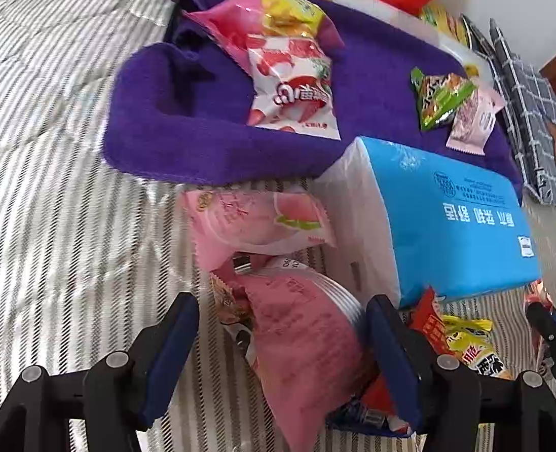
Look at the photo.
* **closest to lens, the flat pink foil snack pouch at (306, 345) or the spot at pixel (521, 71):** The flat pink foil snack pouch at (306, 345).
* **the spot at pixel (182, 378) vs the spot at pixel (231, 168) closest:** The spot at pixel (182, 378).
* **the spot at pixel (71, 123) depth (from camera):** 158 millimeters.
* **the spot at pixel (344, 168) z distance from camera:** 162 millimeters.
* **range to the spot at pixel (137, 351):** 78 millimeters.
* **the spot at pixel (342, 153) camera depth:** 171 millimeters.
* **distance between the flat pink foil snack pouch at (306, 345) and the spot at pixel (231, 168):** 99 millimeters.
